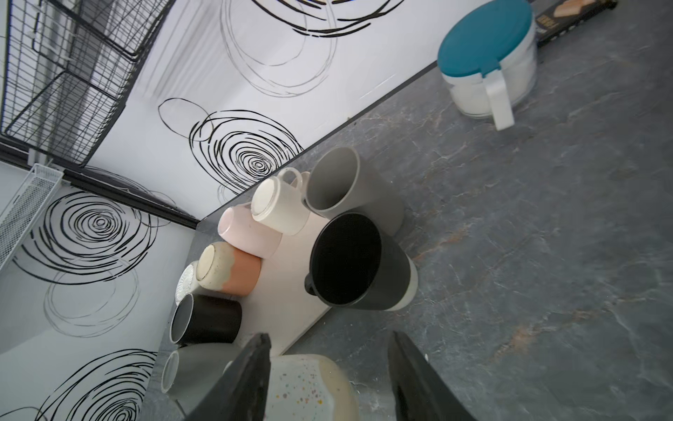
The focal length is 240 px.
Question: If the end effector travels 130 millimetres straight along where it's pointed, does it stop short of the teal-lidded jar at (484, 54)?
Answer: Yes

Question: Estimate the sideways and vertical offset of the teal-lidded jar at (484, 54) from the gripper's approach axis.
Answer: 158 millimetres to the right and 110 millimetres up

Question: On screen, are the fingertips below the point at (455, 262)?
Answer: Yes

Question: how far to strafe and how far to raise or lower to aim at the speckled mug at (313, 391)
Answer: 9 millimetres to the left and 89 millimetres down

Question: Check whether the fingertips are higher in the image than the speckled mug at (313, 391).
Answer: Yes

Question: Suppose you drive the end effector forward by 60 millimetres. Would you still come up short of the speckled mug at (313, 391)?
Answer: No

